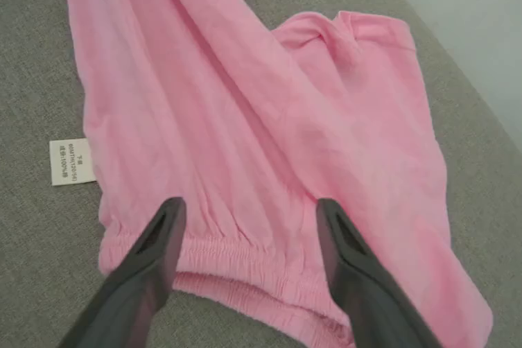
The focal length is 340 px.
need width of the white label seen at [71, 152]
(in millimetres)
22 mm.
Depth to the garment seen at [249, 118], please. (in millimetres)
220 mm.
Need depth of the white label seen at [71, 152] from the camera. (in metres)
0.193 m.
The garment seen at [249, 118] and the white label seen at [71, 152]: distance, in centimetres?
10.8 cm.
